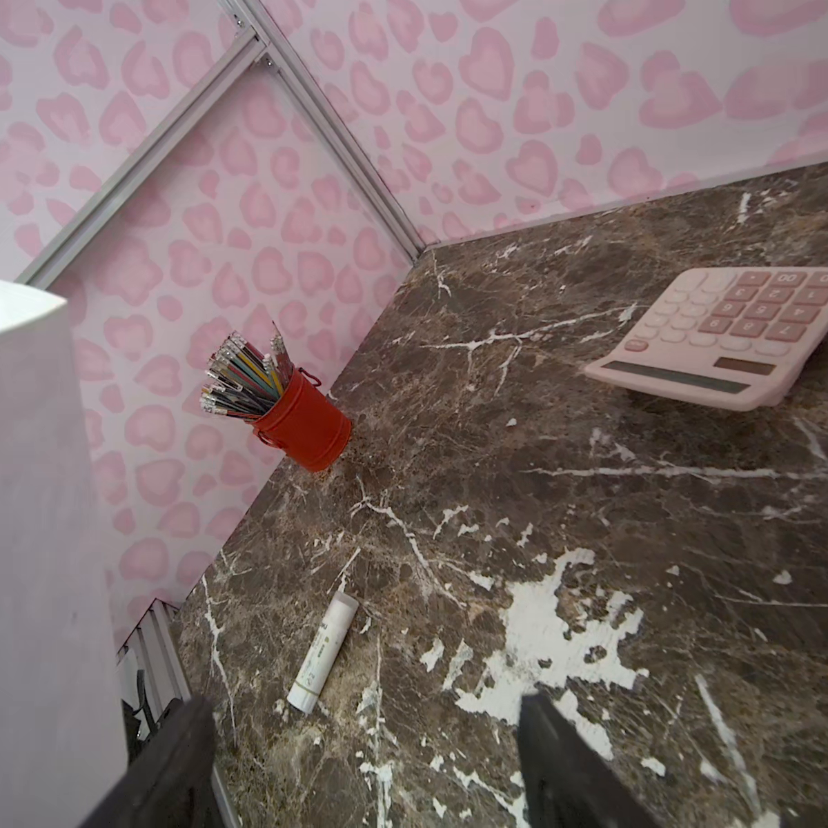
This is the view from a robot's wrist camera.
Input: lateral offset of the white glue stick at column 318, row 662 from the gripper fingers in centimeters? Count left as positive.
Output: +3.7
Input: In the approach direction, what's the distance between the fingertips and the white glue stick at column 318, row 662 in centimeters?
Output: 21.8
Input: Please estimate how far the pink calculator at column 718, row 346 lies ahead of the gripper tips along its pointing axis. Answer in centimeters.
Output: 25.5
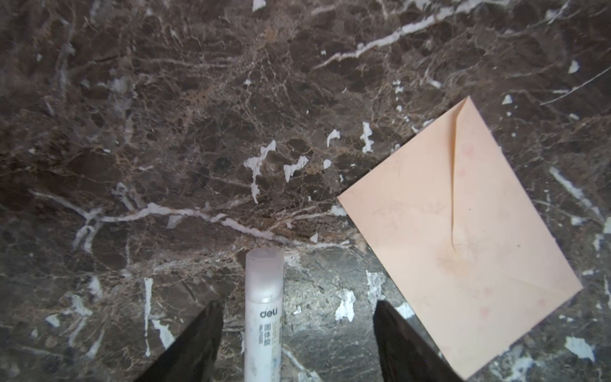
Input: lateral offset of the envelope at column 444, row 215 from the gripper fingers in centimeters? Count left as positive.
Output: -10.8
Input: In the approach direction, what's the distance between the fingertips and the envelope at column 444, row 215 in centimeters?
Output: 6.7
